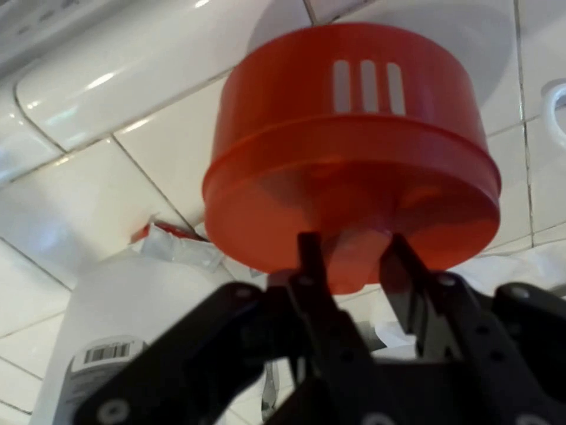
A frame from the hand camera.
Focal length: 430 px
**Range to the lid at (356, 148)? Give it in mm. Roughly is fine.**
134 mm

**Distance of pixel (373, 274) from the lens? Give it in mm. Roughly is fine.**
183 mm

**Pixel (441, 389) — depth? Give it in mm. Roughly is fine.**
88 mm

